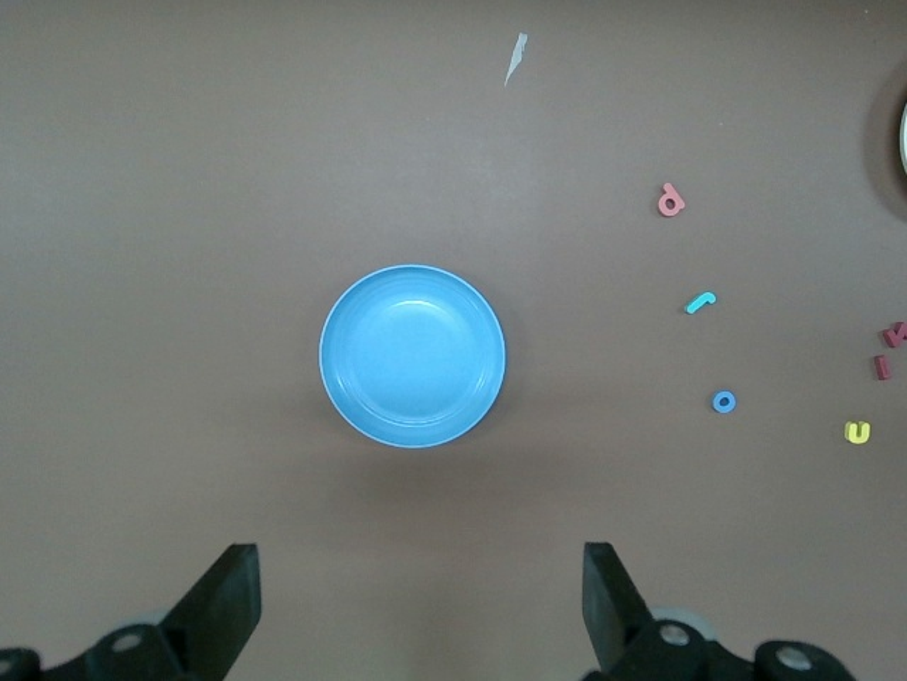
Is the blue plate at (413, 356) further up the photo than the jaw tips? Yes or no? yes
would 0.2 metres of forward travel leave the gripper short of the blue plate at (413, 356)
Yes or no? yes
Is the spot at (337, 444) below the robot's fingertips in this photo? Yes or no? no
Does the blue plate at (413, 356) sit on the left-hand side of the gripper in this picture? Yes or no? yes
